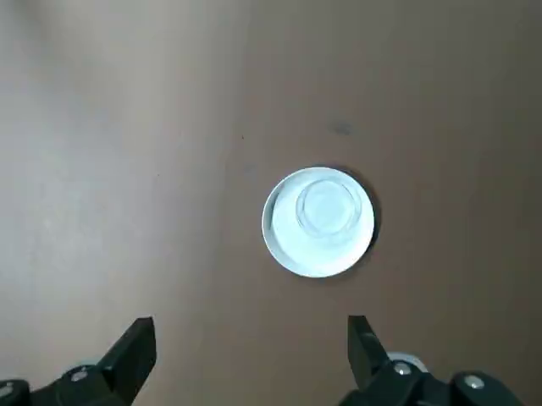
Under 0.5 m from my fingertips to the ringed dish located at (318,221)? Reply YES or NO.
YES
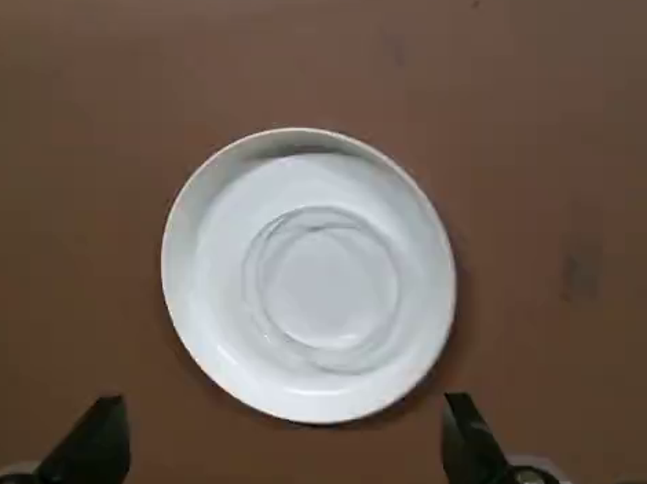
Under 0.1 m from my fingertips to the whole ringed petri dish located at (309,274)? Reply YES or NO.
NO
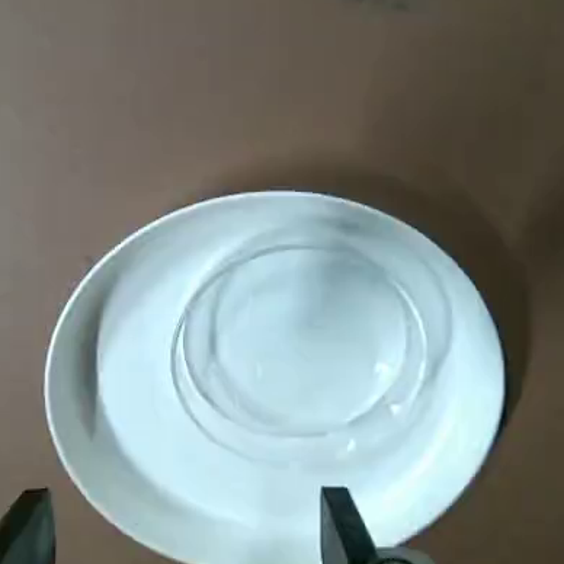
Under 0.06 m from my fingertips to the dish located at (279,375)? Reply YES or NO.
NO
